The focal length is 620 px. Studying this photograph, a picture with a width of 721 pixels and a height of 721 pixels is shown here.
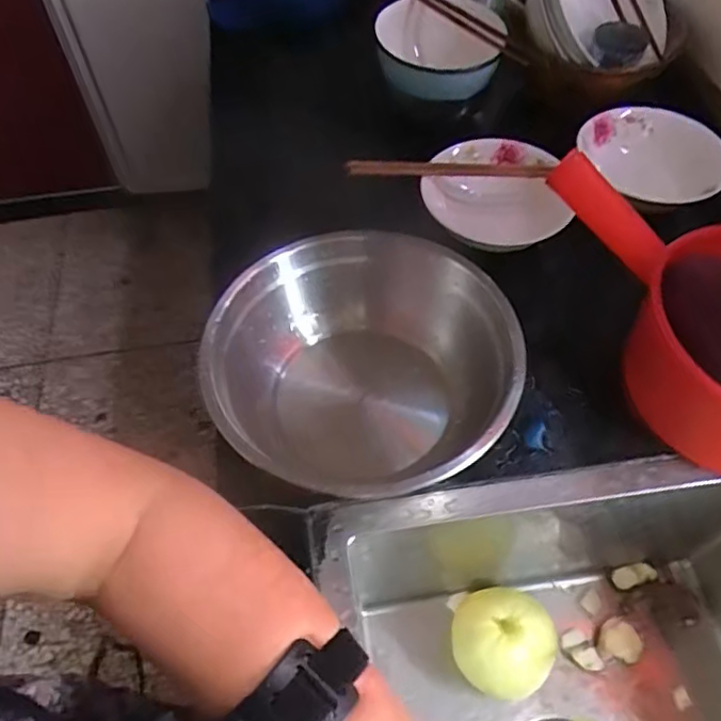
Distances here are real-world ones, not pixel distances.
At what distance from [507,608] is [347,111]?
1.773 ft

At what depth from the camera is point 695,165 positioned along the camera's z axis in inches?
27.07

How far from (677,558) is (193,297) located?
1142mm

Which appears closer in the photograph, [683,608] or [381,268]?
[381,268]

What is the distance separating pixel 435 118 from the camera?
695mm

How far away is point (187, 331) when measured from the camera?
1.433 meters

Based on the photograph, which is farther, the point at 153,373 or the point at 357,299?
the point at 153,373

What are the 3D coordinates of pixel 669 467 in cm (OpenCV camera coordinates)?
(24.0, 8.3, 48.4)

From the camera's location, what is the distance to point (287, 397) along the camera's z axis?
1.685ft

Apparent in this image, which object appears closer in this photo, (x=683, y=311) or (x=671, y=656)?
(x=683, y=311)

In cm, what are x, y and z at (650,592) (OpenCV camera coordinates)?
(28.8, 23.0, 61.9)

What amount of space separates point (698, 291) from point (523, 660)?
0.342 metres

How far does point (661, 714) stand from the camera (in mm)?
574

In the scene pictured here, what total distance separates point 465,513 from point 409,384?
0.401 ft

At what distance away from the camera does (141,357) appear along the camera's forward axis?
143.7cm

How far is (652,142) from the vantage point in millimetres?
673

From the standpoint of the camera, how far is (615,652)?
59.2 centimetres

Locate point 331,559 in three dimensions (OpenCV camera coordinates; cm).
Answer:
(-2.1, 14.3, 44.9)

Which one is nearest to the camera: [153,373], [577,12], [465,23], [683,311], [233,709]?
[233,709]

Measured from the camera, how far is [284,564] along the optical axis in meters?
0.291

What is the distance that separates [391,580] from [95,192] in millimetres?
1309

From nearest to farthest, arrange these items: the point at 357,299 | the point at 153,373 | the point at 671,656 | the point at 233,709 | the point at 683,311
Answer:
the point at 233,709
the point at 683,311
the point at 357,299
the point at 671,656
the point at 153,373

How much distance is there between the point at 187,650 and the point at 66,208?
1549mm
